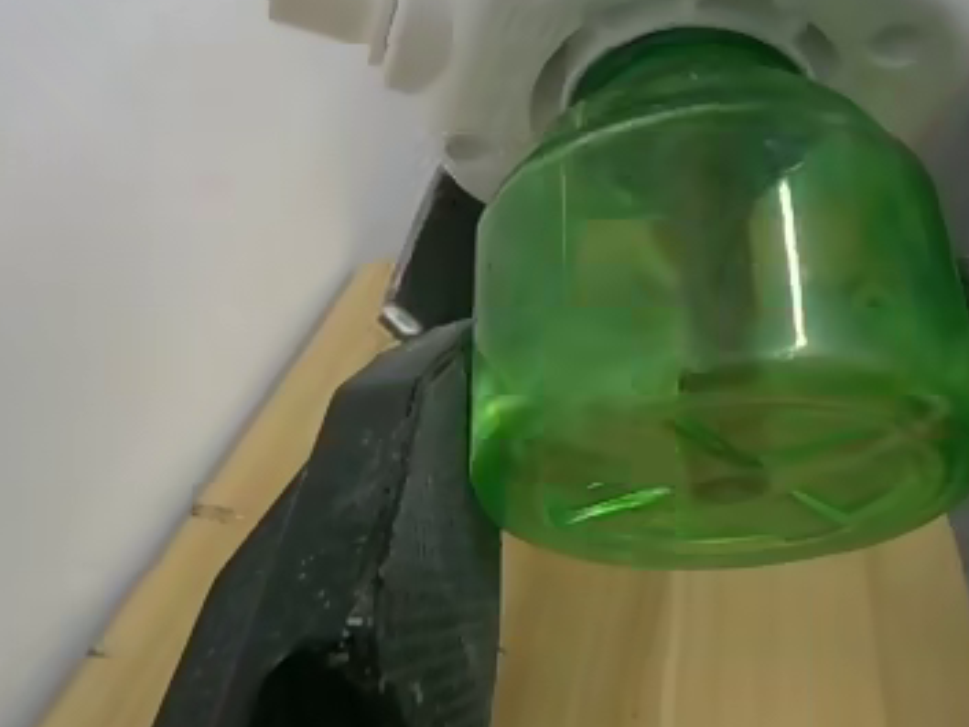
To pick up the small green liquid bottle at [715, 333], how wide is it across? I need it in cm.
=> 4.0
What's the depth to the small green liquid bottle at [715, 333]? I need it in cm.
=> 7.9
